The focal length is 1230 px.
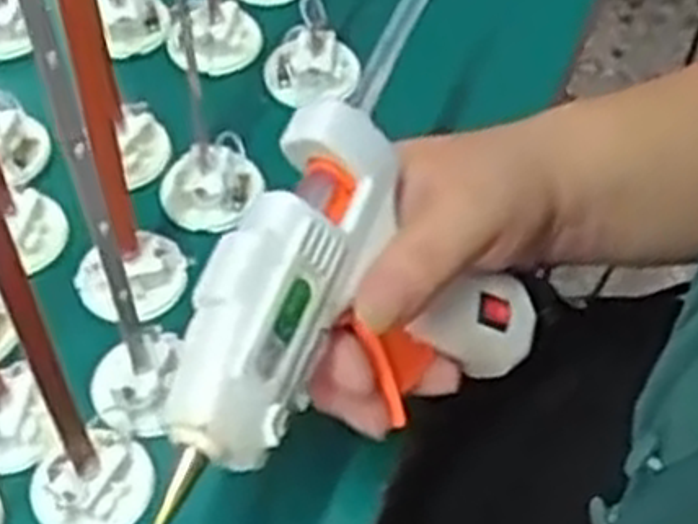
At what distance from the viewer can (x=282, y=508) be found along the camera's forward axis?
397 millimetres

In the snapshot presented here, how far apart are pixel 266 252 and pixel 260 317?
19 millimetres

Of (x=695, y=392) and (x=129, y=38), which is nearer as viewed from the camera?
(x=695, y=392)

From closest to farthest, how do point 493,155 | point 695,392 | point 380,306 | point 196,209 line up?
1. point 695,392
2. point 380,306
3. point 493,155
4. point 196,209

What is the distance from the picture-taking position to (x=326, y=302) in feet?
1.135

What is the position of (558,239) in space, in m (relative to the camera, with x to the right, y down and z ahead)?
(0.073, -0.008, 0.425)

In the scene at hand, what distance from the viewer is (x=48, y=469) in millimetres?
399

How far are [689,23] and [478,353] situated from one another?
127.3cm

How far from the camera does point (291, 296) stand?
0.337 meters

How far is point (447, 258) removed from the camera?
0.359 metres

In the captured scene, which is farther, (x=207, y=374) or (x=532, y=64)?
(x=532, y=64)

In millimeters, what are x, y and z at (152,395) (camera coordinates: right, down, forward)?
(-66, 45, 409)

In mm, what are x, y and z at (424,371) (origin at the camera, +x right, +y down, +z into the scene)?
(24, 35, 387)

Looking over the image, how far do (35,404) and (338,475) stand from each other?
10.4 cm

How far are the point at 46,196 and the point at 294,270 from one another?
160 mm

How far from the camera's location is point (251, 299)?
331 millimetres

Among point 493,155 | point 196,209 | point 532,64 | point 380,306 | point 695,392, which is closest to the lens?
point 695,392

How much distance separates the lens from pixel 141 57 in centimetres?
51.5

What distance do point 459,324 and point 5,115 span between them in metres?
0.204

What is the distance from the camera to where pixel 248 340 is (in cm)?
32.6

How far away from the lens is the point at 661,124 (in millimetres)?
423

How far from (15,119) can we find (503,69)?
0.647 feet
